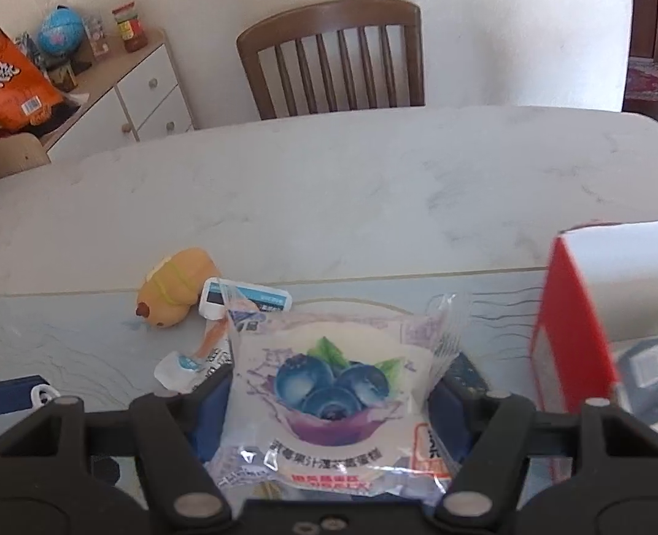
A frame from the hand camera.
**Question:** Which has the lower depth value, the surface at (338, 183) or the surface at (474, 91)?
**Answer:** surface at (338, 183)

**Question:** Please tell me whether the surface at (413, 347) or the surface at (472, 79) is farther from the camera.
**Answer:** surface at (472, 79)

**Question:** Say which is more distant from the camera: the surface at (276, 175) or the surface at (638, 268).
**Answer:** surface at (276, 175)

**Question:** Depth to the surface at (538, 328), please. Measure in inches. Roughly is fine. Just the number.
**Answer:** 11

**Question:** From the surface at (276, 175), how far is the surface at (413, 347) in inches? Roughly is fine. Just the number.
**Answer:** 16

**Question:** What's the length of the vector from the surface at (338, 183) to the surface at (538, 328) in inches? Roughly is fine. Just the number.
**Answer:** 11

